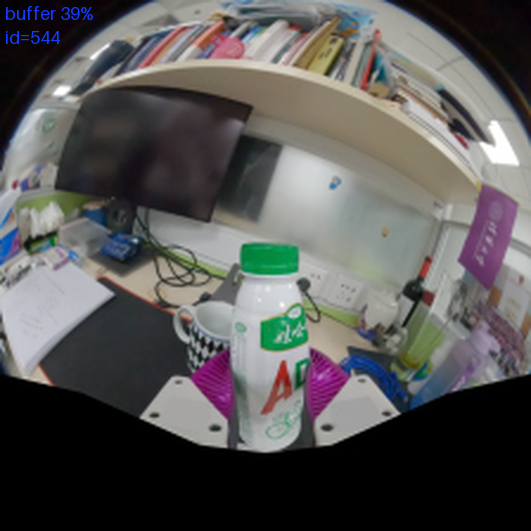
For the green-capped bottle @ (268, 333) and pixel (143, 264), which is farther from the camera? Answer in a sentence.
Of the green-capped bottle @ (268, 333) and pixel (143, 264), the one farther from the camera is pixel (143, 264).
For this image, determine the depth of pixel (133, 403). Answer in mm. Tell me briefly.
Pixel (133, 403) is at a depth of 170 mm.
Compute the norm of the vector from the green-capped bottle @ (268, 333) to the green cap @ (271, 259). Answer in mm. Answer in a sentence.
The 3D distance between the green-capped bottle @ (268, 333) and the green cap @ (271, 259) comes to 36 mm.
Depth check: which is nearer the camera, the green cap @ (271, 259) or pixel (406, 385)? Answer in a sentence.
Comparing the green cap @ (271, 259) with pixel (406, 385), the nearer to the camera is the green cap @ (271, 259).
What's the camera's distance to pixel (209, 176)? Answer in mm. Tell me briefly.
Pixel (209, 176) sits 457 mm from the camera.
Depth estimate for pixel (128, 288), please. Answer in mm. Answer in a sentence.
From the viewpoint of this photo, pixel (128, 288) is 386 mm away.
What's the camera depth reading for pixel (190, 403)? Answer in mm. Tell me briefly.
The scene depth at pixel (190, 403) is 69 mm.
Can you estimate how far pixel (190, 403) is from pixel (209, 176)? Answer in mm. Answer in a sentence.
A string stretched from pixel (209, 176) to pixel (190, 403) would measure 485 mm.
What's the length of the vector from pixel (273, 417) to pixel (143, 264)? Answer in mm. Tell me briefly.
The distance separating pixel (273, 417) and pixel (143, 264) is roughly 534 mm.
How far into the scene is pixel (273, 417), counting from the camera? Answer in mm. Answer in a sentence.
Judging by eye, pixel (273, 417) is 103 mm from the camera.
